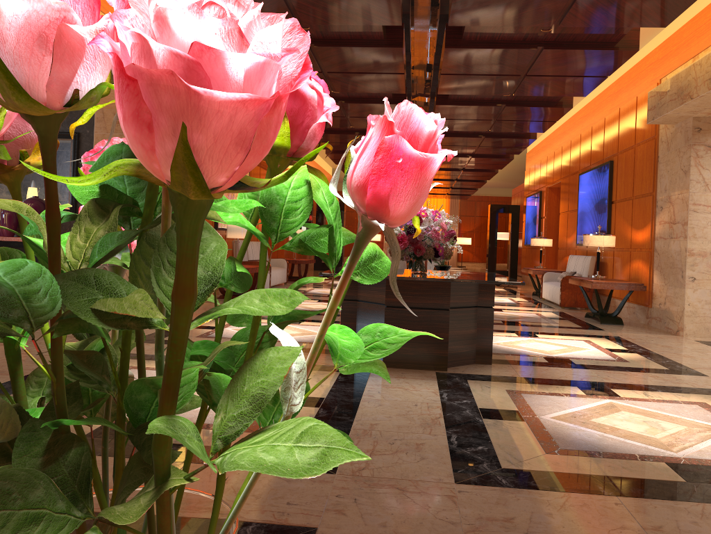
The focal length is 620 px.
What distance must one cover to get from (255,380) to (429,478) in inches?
102

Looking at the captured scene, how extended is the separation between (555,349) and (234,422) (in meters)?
6.43

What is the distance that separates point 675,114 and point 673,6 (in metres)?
2.24

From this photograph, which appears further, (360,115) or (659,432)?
(360,115)

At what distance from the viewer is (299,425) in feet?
0.76

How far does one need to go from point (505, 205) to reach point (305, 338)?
51.1 feet

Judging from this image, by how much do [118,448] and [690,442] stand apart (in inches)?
144

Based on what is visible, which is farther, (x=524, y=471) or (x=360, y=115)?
(x=360, y=115)

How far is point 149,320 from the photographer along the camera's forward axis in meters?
0.25

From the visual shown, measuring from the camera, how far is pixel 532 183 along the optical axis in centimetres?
1767

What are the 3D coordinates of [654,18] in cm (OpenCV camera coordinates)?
(289, -216, 595)

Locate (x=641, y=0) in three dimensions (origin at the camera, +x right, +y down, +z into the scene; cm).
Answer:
(257, -218, 554)

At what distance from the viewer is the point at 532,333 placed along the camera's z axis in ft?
24.2

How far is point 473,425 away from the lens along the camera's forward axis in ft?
11.3

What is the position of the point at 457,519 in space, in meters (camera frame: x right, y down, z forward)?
(0.37, 1.01, 2.25)

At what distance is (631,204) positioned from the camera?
954 cm

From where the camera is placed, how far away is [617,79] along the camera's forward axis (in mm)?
10546

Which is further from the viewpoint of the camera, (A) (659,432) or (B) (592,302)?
(B) (592,302)

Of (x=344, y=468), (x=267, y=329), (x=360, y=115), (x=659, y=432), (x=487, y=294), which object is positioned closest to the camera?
(x=267, y=329)

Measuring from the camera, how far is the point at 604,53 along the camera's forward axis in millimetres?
7042

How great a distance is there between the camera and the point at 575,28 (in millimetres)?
6558

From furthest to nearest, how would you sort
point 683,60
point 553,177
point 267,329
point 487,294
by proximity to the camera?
point 553,177 > point 683,60 > point 487,294 > point 267,329

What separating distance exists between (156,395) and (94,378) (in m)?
0.08
